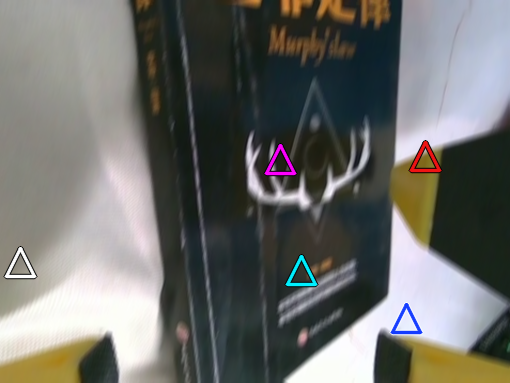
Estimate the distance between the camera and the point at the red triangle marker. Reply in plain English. From where the picture was taken, the point at the red triangle marker is about 15.2 cm away.
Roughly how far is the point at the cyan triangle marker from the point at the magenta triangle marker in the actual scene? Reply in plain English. Going straight from the point at the cyan triangle marker to the point at the magenta triangle marker covers 5.0 cm.
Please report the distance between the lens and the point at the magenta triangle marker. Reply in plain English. Looking through the camera, the point at the magenta triangle marker is about 16.0 cm away.
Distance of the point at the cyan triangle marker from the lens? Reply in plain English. The distance from the camera to the point at the cyan triangle marker is 17.8 cm.
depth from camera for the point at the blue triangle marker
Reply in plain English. The point at the blue triangle marker appears at a camera distance of 30.0 cm.
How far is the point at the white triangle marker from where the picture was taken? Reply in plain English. The distance from the camera to the point at the white triangle marker is 10.6 cm.
